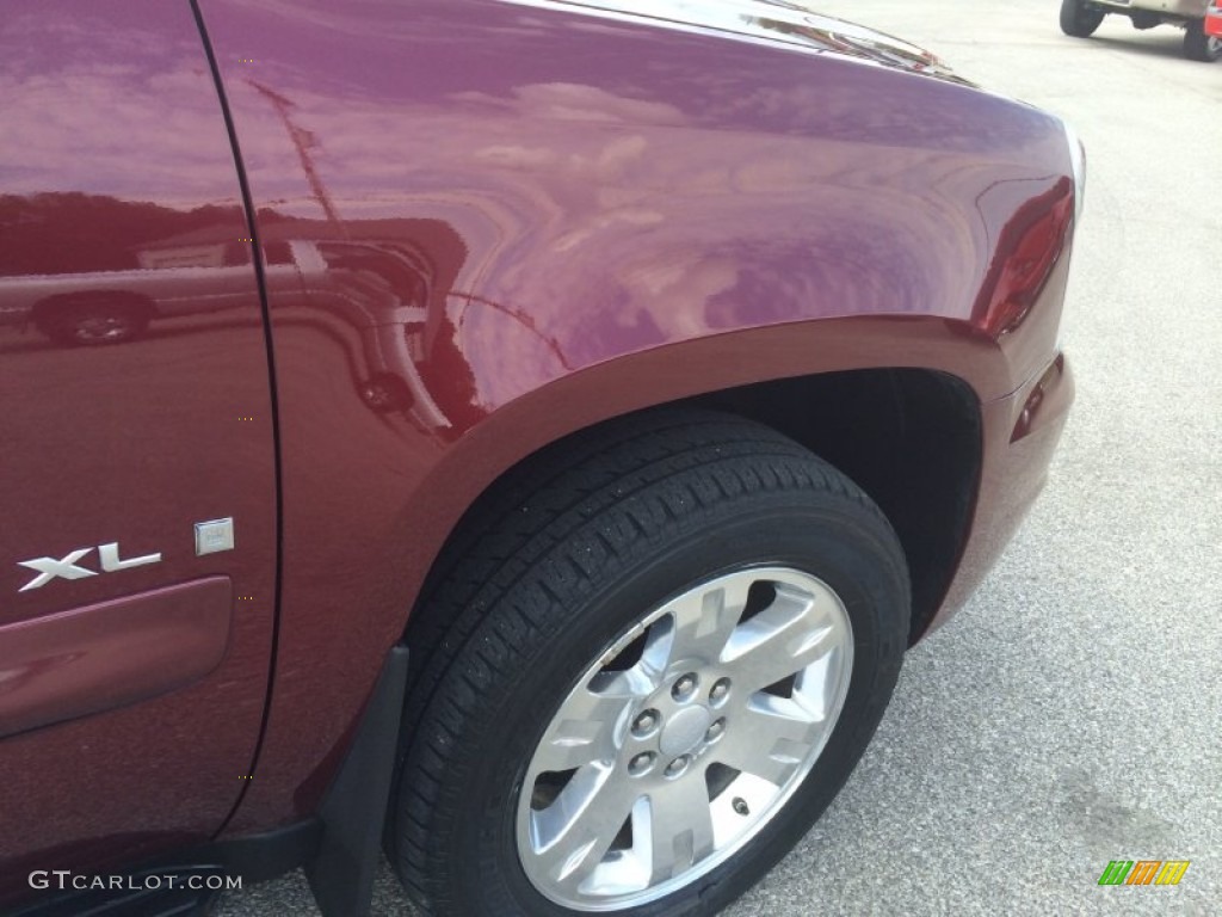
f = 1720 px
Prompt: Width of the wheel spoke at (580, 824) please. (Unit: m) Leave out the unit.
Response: 0.09

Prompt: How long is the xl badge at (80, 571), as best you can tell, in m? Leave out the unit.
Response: 0.15

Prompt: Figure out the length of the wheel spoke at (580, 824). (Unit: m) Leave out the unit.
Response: 0.17

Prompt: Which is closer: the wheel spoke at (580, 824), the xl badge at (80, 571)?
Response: xl badge

